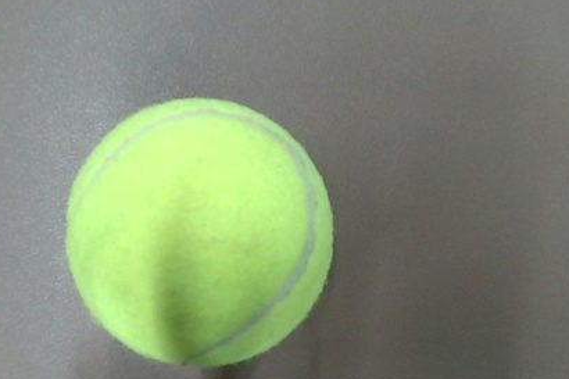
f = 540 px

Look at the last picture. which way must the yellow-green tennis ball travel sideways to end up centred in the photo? Right.
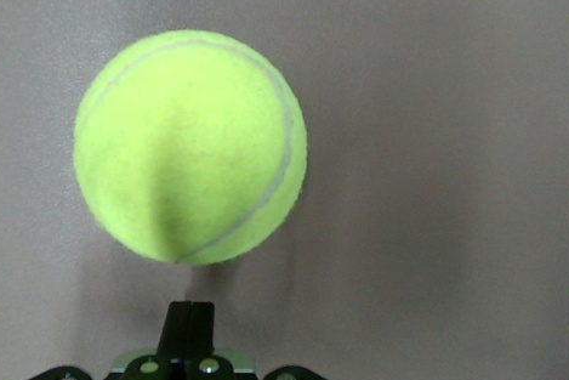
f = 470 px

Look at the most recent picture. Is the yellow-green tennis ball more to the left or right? Left.
